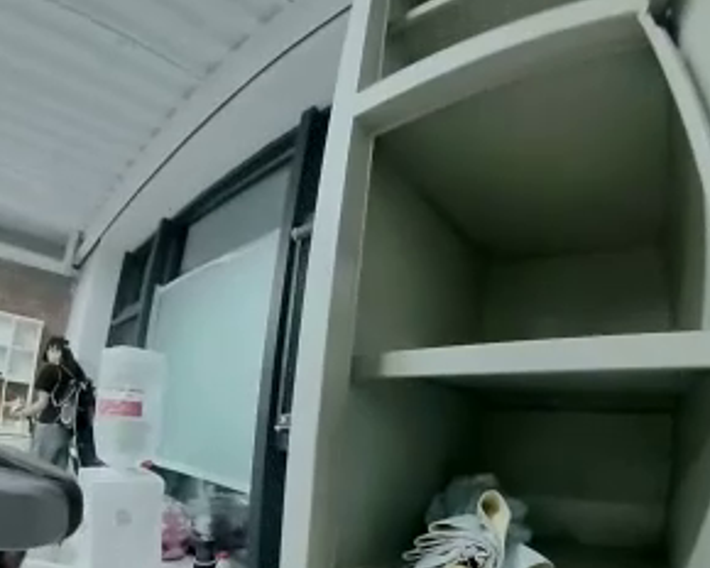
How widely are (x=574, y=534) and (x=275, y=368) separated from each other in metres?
1.148

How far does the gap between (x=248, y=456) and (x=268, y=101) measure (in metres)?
1.729

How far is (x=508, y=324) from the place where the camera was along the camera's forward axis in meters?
0.585

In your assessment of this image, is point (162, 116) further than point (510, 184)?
Yes

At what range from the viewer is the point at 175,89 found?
2.108 m

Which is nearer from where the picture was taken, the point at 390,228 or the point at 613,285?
the point at 390,228

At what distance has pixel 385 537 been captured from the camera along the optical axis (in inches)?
11.04

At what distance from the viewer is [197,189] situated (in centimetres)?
259.1

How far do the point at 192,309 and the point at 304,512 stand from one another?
2.172 meters

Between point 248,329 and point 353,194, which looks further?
point 248,329

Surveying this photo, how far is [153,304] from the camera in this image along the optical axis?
265.2 centimetres

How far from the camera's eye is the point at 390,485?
0.999 ft

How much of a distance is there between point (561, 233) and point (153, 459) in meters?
1.454

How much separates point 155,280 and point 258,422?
1922 millimetres

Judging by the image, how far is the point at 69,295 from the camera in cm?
352.0

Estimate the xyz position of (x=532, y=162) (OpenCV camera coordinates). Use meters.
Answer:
(0.181, -0.134, 0.375)

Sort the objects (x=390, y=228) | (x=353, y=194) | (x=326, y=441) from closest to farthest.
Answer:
1. (x=326, y=441)
2. (x=353, y=194)
3. (x=390, y=228)

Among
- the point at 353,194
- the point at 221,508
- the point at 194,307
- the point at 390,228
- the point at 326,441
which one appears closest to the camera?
the point at 326,441

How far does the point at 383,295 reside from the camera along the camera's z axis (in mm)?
356

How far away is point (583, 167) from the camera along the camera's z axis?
1.213ft

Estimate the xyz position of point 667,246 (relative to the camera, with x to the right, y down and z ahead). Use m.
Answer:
(0.423, -0.078, 0.432)

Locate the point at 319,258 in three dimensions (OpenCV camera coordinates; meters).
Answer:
(-0.028, -0.021, 0.302)

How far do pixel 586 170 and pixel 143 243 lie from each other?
11.868ft
